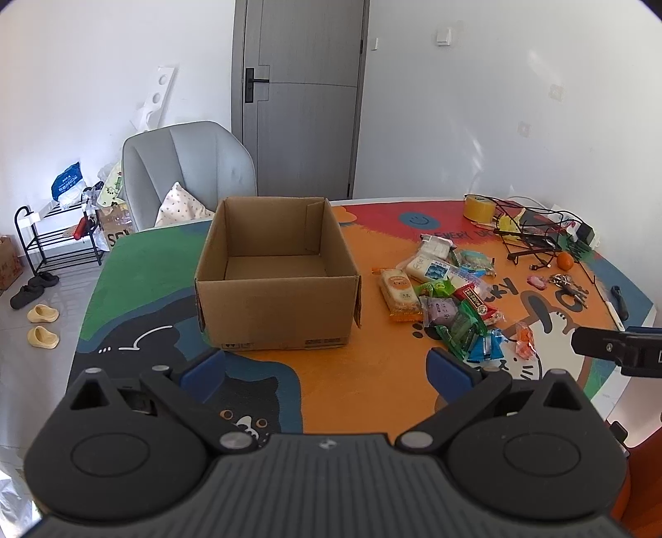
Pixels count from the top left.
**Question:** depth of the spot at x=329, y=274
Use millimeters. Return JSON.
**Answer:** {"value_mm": 413}

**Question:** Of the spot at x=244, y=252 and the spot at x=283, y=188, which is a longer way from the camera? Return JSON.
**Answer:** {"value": "spot at x=283, y=188"}

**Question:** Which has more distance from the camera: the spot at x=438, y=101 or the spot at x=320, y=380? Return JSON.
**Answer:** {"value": "spot at x=438, y=101"}

